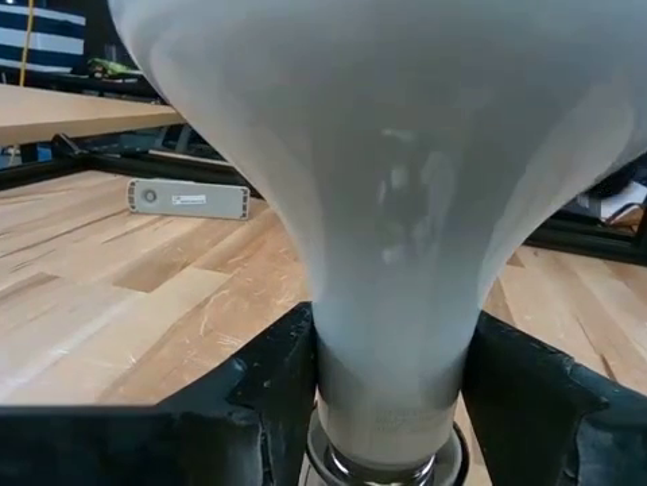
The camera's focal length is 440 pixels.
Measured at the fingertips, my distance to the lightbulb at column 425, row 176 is 5.7 centimetres.
